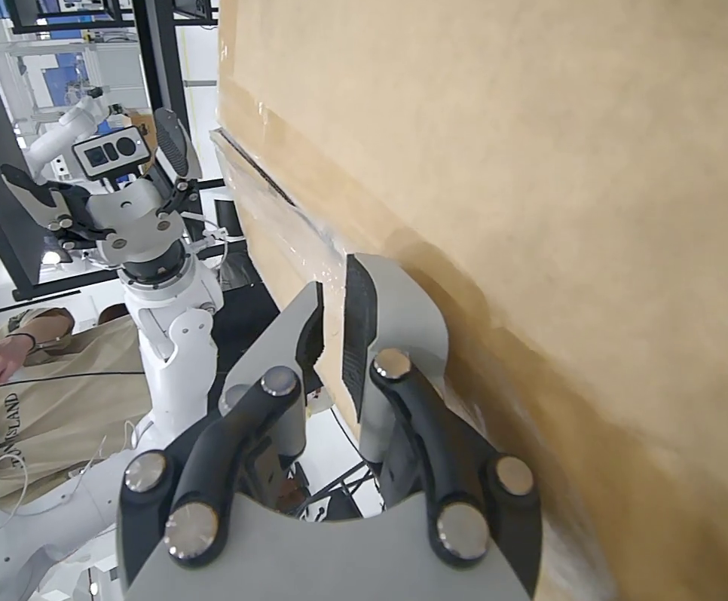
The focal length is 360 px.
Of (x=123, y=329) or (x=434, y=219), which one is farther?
(x=123, y=329)

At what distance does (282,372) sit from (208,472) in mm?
27

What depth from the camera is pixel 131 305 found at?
389mm

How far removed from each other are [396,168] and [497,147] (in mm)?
35

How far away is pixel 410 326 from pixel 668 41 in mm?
75

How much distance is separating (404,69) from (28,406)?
99.0 cm

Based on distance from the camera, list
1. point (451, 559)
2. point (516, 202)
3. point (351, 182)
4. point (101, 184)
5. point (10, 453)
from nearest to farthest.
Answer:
1. point (451, 559)
2. point (516, 202)
3. point (351, 182)
4. point (101, 184)
5. point (10, 453)

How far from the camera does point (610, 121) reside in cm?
6.0

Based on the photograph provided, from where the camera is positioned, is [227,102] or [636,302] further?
[227,102]

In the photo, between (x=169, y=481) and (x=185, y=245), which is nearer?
(x=169, y=481)

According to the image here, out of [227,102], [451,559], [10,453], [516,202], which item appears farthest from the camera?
[10,453]

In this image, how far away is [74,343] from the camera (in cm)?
78.2

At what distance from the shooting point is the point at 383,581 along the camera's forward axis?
5.3 cm

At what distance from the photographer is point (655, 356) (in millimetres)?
65

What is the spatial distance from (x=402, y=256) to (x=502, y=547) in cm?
7.6

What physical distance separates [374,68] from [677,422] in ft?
0.352

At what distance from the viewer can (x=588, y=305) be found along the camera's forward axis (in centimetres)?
7.2

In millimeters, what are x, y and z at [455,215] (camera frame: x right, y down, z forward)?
(23, -20, 92)

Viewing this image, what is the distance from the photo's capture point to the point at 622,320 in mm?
68

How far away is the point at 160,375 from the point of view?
440 mm

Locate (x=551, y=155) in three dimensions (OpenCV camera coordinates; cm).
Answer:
(3.6, -2.7, 6.9)

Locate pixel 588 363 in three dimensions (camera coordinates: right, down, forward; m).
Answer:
(0.044, 0.013, 0.075)

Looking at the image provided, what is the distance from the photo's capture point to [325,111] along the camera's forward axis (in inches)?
5.03
